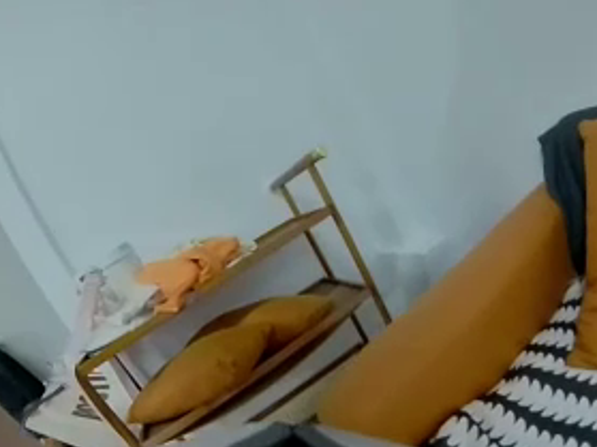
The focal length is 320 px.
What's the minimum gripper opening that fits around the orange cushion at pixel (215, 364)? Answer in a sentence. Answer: The real-world width of the orange cushion at pixel (215, 364) is close to 5.0 inches.
